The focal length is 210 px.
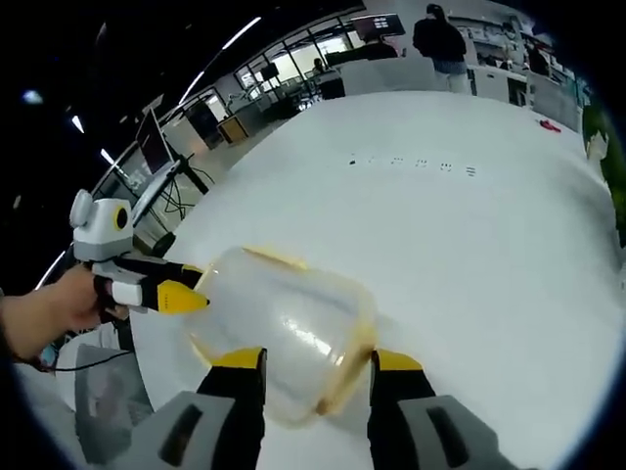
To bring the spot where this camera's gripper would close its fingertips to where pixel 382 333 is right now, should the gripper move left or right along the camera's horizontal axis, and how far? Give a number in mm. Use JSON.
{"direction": "right", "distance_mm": 51}

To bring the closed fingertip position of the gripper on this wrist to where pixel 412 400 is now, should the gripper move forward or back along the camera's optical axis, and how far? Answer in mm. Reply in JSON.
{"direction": "back", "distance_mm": 71}

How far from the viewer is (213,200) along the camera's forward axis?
527mm

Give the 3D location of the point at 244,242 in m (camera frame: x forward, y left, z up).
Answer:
(0.336, 0.120, 0.015)

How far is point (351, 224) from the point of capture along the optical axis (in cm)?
26.3

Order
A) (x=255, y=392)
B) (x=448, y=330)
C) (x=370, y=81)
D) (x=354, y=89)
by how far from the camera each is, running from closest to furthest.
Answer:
(x=255, y=392) < (x=448, y=330) < (x=370, y=81) < (x=354, y=89)

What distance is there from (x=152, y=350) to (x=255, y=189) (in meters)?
0.42

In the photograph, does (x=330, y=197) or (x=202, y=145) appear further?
(x=202, y=145)

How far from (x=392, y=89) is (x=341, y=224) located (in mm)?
783

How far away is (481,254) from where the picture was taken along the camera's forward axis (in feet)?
0.54

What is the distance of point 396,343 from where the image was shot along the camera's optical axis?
159mm

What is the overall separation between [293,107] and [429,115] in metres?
4.55

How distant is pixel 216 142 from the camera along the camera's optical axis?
14.978ft

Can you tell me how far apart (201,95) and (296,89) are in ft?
8.54

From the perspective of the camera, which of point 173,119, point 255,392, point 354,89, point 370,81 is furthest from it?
point 173,119

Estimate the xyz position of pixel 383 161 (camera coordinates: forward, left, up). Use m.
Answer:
(0.322, -0.121, 0.158)

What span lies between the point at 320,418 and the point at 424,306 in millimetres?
141

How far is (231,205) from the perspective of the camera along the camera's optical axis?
17.72 inches

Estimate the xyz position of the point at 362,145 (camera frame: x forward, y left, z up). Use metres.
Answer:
(0.382, -0.100, 0.221)

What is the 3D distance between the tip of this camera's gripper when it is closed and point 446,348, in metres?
0.11

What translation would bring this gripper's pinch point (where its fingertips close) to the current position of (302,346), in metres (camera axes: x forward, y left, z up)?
(0.050, 0.022, -0.033)

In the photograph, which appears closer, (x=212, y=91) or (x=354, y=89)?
(x=354, y=89)

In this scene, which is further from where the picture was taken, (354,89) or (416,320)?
(354,89)

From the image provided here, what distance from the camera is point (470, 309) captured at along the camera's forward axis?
0.471ft

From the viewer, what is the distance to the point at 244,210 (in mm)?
407

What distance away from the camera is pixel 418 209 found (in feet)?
0.77

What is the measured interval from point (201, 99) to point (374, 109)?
5.76 m
